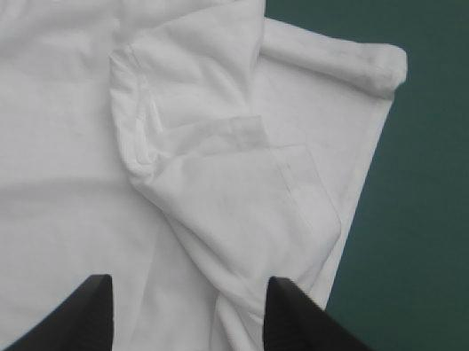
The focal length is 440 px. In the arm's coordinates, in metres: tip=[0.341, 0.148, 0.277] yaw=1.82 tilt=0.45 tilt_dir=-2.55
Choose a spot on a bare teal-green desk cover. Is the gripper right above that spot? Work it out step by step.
Bare teal-green desk cover: at (401, 292)
Where the gripper would land: (227, 254)
Offset right in the picture: about 0.116 m
Offset up in the picture: about -0.021 m
Picture right, in the arm's axes = (cos(yaw), sin(yaw)) = (cos(1.82), sin(1.82)) = (-0.247, 0.969)
Picture up, in the arm's axes = (-sin(yaw), cos(yaw)) = (-0.969, -0.247)
Move = offset right * picture right + offset up * picture up = 0.116 * (-0.247, 0.969) + (-0.021) * (-0.969, -0.247) = (-0.008, 0.118) m
Target = tip + move = (0.341, 0.148) + (-0.008, 0.118) = (0.333, 0.266) m
Distance to move = sqrt((-0.008)^2 + 0.118^2) = 0.118 m
Lined up (within 0.02 m)? 0.118 >= 0.02, so no
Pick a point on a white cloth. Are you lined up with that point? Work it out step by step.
White cloth: at (244, 128)
Where the gripper would land: (227, 254)
Offset right in the picture: about 0.012 m
Offset up in the picture: about 0.090 m
Picture right, in the arm's axes = (cos(yaw), sin(yaw)) = (cos(1.82), sin(1.82)) = (-0.247, 0.969)
Picture up, in the arm's axes = (-sin(yaw), cos(yaw)) = (-0.969, -0.247)
Move = offset right * picture right + offset up * picture up = 0.012 * (-0.247, 0.969) + 0.090 * (-0.969, -0.247) = (-0.090, -0.011) m
Target = tip + move = (0.341, 0.148) + (-0.090, -0.011) = (0.251, 0.137) m
Distance to move = sqrt((-0.090)^2 + (-0.011)^2) = 0.091 m
Lined up (within 0.02 m)? 0.091 >= 0.02, so no
